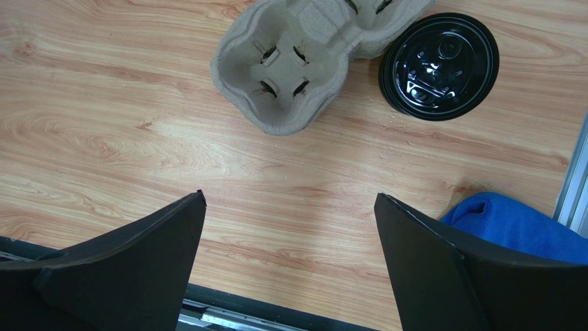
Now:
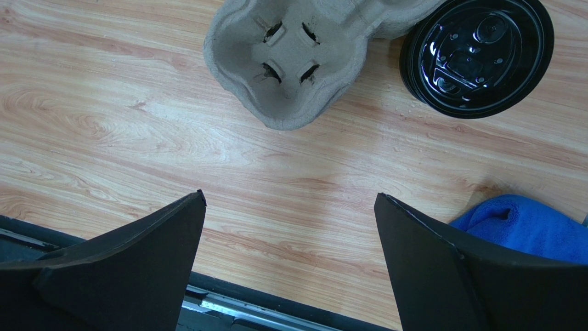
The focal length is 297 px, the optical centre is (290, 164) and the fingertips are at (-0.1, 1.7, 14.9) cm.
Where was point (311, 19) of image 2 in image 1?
[301, 42]
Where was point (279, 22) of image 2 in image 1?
[274, 46]
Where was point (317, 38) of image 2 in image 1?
[306, 58]
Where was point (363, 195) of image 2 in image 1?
[354, 200]
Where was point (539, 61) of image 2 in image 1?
[490, 71]
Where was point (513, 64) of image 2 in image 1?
[471, 75]
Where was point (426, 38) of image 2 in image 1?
[398, 56]
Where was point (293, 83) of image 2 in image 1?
[287, 97]
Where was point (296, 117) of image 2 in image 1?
[291, 123]
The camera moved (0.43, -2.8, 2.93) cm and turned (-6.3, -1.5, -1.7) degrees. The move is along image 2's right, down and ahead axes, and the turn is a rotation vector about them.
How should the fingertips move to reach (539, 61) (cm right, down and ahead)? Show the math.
Same point in image 1: (490, 71)
Lens distortion: small
Without the rotation = (490, 71) rotated by (6.3, 1.5, 1.7) degrees = (514, 38)
Disparity in x = 514 - 539 = -25 px
Pixels from centre = 514 - 290 = 224 px
Depth = (focal length · move right - pixels from centre · move ahead) / disparity = (297 · 0.43 - 224 · 2.93) / (-25) = (127.71 - 656.32) / (-25) = -528.61 / (-25) = 21.1 cm
Right of the camera ≈ 17.9 cm
Down from the camera ≈ -7.4 cm
From the fingertips = (right, down, depth) - fingertips = (17.9, -7.4, 21.1) - (-0.1, 1.7, 14.9) = (18.0, -9.1, 6.2) cm
Would closing now pinch that exact spot? no
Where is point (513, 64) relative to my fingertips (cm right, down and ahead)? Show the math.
Same point in image 1: (471, 75)
Lens distortion: small
Without the rotation = (471, 75) rotated by (6.3, 1.5, 1.7) degrees = (493, 42)
Disparity in y = 42 - 64 = -22 px
Pixels from centre = 42 - 164 = -122 px
Depth = (focal length · move down - pixels from centre · move ahead) / disparity = (297 · (-2.8) - (-122) · 2.93) / (-22) = (-831.6 - (-357.46)) / (-22) = -474.14 / (-22) = 21.6 cm
Right of the camera ≈ 16.4 cm
Down from the camera ≈ -7.4 cm
From the fingertips = (right, down, depth) - fingertips = (16.4, -7.4, 21.6) - (-0.1, 1.7, 14.9) = (16.5, -9.1, 6.7) cm
Would closing now pinch that exact spot? no
